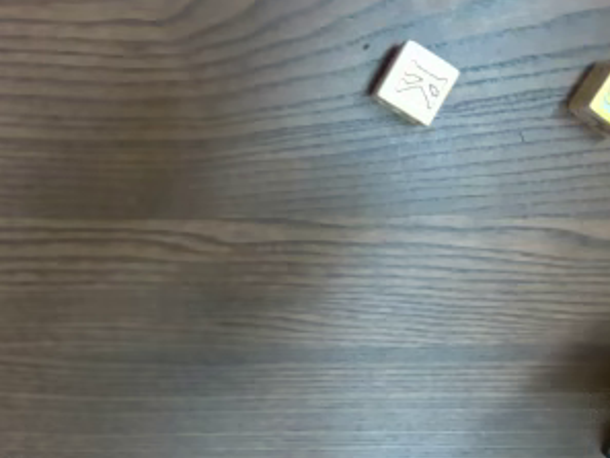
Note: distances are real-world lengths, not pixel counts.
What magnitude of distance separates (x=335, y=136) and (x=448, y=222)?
7.6 cm

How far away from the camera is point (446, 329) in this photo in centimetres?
36.4

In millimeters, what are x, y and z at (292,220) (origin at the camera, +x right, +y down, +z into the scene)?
(-5, -4, 354)

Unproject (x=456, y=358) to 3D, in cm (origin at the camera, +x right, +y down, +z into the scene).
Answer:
(8.6, 7.3, 36.6)

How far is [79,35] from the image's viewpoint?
1.120ft

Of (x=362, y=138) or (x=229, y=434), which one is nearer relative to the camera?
(x=362, y=138)

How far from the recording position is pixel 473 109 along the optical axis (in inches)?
13.61

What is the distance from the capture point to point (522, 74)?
1.125 ft

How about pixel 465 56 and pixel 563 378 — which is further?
pixel 563 378

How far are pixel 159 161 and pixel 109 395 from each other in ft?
0.42

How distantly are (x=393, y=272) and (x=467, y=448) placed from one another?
116 millimetres

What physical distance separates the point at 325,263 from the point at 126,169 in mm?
111

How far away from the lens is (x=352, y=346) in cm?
36.5

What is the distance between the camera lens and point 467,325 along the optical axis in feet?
1.19

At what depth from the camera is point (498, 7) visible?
33.8cm

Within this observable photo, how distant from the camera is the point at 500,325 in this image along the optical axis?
1.192 ft

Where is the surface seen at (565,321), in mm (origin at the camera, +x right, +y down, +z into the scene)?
(149, 52, 363)

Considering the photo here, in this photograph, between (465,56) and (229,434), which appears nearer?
(465,56)

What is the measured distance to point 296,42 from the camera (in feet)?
1.12

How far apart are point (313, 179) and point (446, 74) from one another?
8.7cm

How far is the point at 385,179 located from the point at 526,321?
114 mm
